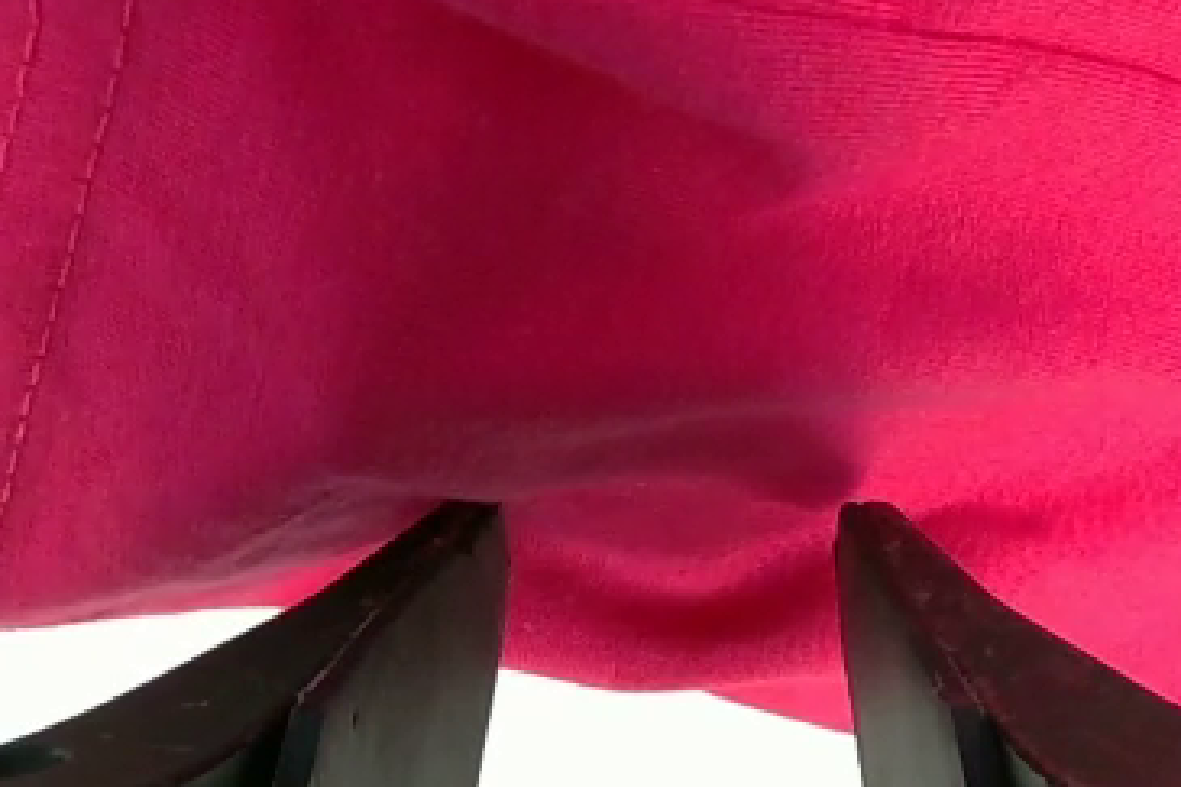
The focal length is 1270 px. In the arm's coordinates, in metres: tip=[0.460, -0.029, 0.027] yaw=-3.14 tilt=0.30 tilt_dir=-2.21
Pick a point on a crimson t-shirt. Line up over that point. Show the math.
Crimson t-shirt: at (965, 69)
Where the gripper would land: (664, 515)
Offset right in the picture ≈ 0.023 m
Offset up in the picture ≈ 0.061 m
Picture right, in the arm's axes = (cos(yaw), sin(yaw)) = (cos(-3.14), sin(-3.14)) = (-1.000, -0.002)
Picture up, in the arm's axes = (-sin(yaw), cos(yaw)) = (0.002, -1.000)
Move = offset right × picture right + offset up × picture up = 0.023 × (-1.000, -0.002) + 0.061 × (0.002, -1.000) = (-0.023, -0.061) m
Target = tip + move = (0.460, -0.029) + (-0.023, -0.061) = (0.437, -0.090) m
Length of the move = √((-0.023)² + (-0.061)²) = 0.065 m
Lined up before moving (within 0.02 m)? 0.065 ≥ 0.02, so no
